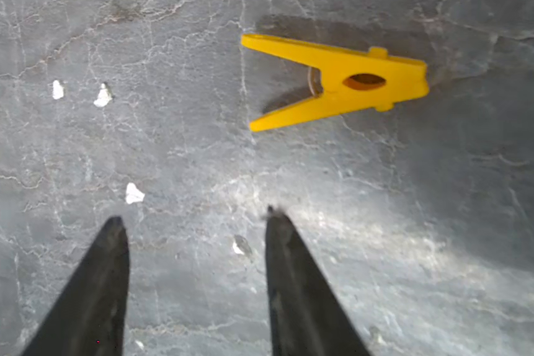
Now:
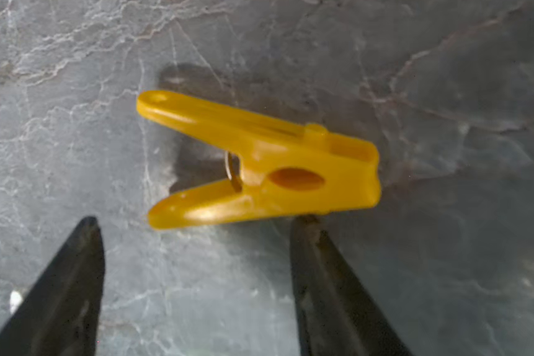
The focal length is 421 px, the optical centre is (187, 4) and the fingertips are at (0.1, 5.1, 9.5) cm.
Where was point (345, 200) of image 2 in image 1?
[402, 94]
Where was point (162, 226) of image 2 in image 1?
[254, 125]
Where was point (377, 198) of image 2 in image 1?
[426, 91]
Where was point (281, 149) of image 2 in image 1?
[352, 61]
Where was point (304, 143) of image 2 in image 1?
[370, 56]
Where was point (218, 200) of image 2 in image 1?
[300, 102]
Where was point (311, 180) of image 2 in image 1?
[375, 82]
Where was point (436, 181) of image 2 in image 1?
[472, 79]
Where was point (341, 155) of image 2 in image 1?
[398, 63]
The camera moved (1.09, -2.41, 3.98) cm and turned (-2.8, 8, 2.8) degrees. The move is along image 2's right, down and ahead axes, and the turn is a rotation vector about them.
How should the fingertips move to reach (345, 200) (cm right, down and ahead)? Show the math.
Same point in image 1: (402, 94)
Lens distortion: small
With the camera's turn undone = (402, 94) rotated by (2.8, -8, -2.8) degrees = (334, 60)
Parallax in y = 60 - 200 = -140 px
Pixels from centre = 60 - 4 = 56 px
Depth = (focal length * move down - pixels from centre * move ahead) / parallax = (421 * (-2.41) - 56 * 3.98) / (-140) = (-1014.61 - 222.88) / (-140) = -1237.49 / (-140) = 8.8 cm
Right of the camera ≈ 3.3 cm
Down from the camera ≈ 3.8 cm
From the fingertips = (right, down, depth) - fingertips = (3.3, 3.8, 8.8) - (0.1, 5.1, 9.5) = (3.2, -1.3, -0.7) cm
Between the fingers? maybe
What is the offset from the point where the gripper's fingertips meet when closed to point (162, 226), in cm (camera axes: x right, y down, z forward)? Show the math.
Same point in image 1: (254, 125)
Lens distortion: small
With the camera's turn undone = (254, 125) rotated by (2.8, -8, -2.8) degrees = (199, 100)
Parallax in y = 100 - 226 = -126 px
Pixels from centre = 100 - 4 = 96 px
Depth = (focal length * move down - pixels from centre * move ahead) / parallax = (421 * (-2.41) - 96 * 3.98) / (-126) = (-1014.61 - 382.08) / (-126) = -1396.69 / (-126) = 11.1 cm
Right of the camera ≈ -0.7 cm
Down from the camera ≈ 5.4 cm
From the fingertips = (right, down, depth) - fingertips = (-0.7, 5.4, 11.1) - (0.1, 5.1, 9.5) = (-0.8, 0.3, 1.6) cm
Between the fingers? maybe
